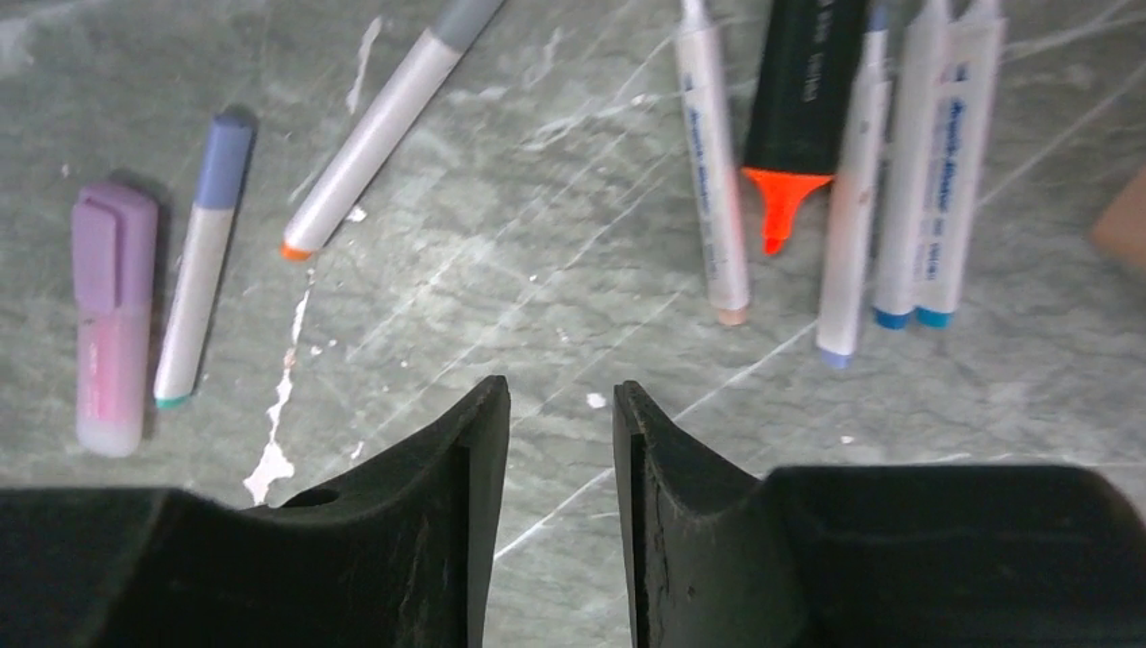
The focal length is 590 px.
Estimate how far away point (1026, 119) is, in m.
0.174
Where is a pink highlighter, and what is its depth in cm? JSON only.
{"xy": [112, 212], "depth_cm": 19.6}
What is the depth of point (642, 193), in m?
0.194
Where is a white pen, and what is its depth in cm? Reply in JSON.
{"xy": [853, 188], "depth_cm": 17.8}
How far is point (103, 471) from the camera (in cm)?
26.6
